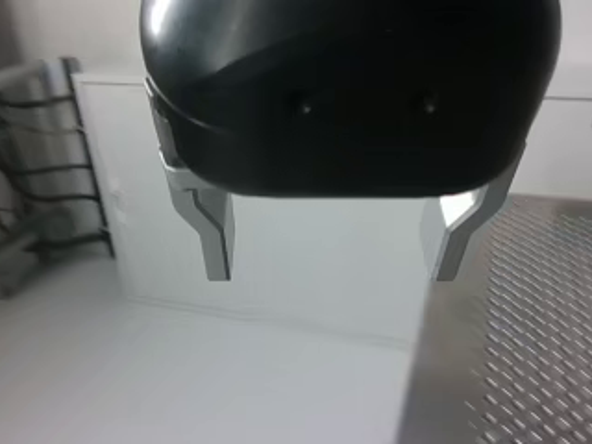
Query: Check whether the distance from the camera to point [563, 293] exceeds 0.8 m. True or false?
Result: False
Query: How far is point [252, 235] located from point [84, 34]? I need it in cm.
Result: 81.1 cm
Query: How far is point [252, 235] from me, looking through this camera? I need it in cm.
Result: 155.7 cm
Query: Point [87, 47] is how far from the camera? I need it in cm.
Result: 172.9 cm
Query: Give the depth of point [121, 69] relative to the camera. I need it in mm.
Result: 1561 mm
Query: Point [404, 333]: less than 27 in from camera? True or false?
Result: False
